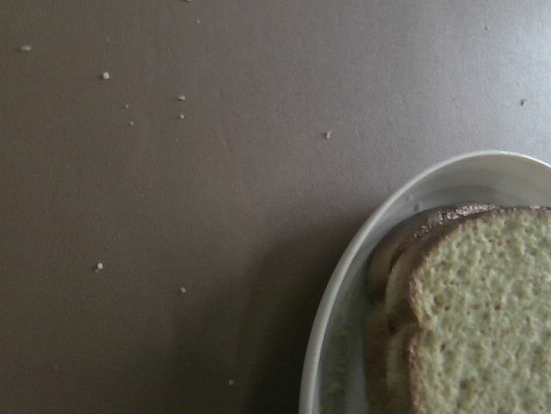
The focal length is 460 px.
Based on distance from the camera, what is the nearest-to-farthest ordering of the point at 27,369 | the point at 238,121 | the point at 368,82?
the point at 27,369 → the point at 238,121 → the point at 368,82

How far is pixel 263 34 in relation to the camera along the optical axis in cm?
18.1

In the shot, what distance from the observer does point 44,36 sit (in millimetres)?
148

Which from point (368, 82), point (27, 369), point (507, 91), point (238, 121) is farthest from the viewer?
point (507, 91)

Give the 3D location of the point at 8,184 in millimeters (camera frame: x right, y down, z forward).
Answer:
(-78, -7, 138)

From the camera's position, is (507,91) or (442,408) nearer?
(442,408)

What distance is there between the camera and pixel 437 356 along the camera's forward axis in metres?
0.14

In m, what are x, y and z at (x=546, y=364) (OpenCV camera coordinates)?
(0.088, 0.051, 0.148)

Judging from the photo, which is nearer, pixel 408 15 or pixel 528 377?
pixel 528 377

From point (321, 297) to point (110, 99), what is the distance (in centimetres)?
10.2

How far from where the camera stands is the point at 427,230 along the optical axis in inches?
6.35

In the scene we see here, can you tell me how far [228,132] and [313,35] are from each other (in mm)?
58

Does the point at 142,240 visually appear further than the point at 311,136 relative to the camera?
No

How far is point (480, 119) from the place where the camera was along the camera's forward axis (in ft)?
0.74

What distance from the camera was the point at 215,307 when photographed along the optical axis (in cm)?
15.9

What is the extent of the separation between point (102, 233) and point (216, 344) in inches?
2.06

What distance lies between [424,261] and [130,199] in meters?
0.10

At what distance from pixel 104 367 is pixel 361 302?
8.9cm

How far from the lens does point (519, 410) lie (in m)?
0.14

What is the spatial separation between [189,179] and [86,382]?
71 millimetres

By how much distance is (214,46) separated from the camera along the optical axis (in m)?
0.17

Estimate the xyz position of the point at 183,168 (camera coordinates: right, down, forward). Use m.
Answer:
(-0.032, -0.013, 0.161)

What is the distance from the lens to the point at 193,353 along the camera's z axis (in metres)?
0.15
